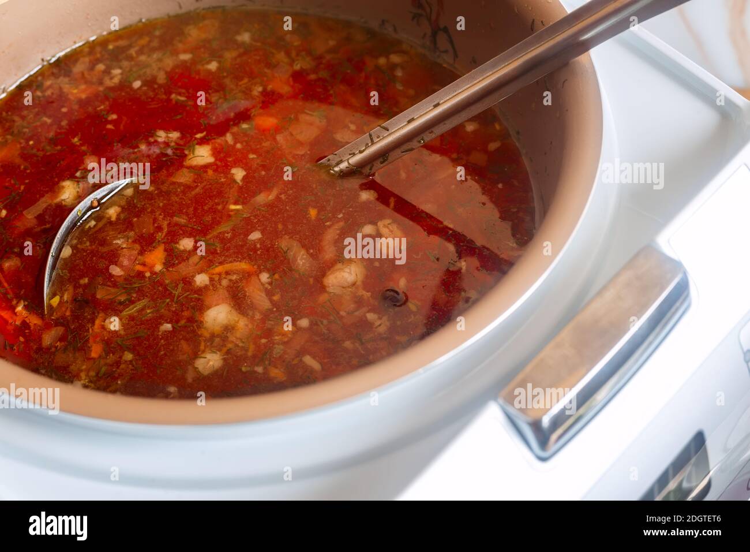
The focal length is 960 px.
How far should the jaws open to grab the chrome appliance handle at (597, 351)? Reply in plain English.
The chrome appliance handle at (597, 351) measures 0.024 metres across.

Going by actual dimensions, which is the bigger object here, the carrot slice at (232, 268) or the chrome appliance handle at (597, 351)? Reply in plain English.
Regardless of how they appear in the image, the bigger of the carrot slice at (232, 268) and the chrome appliance handle at (597, 351) is the chrome appliance handle.

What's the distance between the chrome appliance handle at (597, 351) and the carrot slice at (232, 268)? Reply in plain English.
The Euclidean distance from the chrome appliance handle at (597, 351) to the carrot slice at (232, 268) measures 0.143 metres.

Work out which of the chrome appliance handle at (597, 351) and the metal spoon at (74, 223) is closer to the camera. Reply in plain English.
Looking at the chrome appliance handle at (597, 351) and the metal spoon at (74, 223), the camera sits closer to the chrome appliance handle.

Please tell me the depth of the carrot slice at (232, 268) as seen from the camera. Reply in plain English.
The distance from the camera to the carrot slice at (232, 268) is 0.359 metres.

